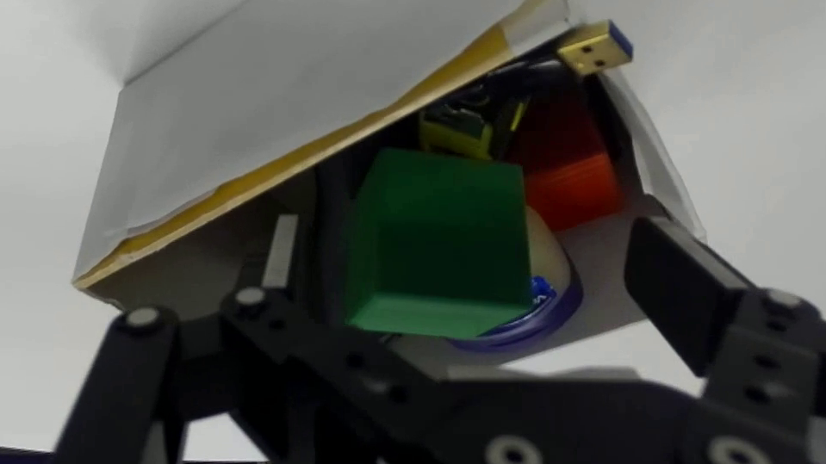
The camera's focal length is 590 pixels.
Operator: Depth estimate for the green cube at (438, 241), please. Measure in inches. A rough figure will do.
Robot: 7in.
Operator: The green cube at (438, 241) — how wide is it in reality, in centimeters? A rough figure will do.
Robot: 6cm.
